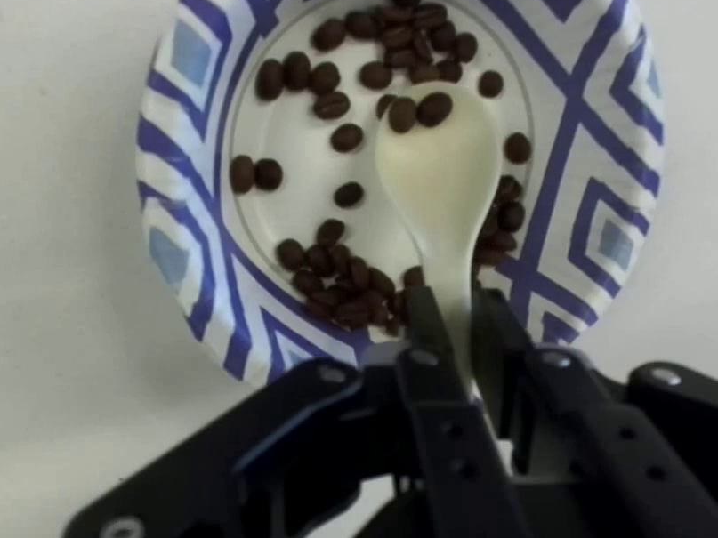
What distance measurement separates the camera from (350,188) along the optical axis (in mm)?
206

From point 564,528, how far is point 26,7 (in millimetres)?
172

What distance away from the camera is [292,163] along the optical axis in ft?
0.65

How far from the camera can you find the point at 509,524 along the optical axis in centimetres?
7.7

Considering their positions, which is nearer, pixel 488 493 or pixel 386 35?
pixel 488 493

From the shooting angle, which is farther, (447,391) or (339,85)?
(339,85)

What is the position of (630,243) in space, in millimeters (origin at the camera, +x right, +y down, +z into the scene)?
(81, -8, 200)

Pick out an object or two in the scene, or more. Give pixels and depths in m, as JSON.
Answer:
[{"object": "purple-patterned bowl", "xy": [579, 103], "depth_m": 0.206}, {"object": "cream spoon", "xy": [442, 183], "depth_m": 0.191}]

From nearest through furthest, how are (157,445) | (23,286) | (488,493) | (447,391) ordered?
(488,493) → (447,391) → (23,286) → (157,445)

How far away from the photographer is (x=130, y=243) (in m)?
0.19

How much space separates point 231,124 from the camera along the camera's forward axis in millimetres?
189

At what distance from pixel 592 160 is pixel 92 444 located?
0.18 meters

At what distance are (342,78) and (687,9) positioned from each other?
128 millimetres

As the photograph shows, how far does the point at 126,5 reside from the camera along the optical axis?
0.17m

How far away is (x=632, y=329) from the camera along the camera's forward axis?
25.9cm

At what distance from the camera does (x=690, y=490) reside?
86 millimetres

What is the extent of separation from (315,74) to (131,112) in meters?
0.06

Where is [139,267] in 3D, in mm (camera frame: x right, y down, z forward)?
(-65, -1, 191)
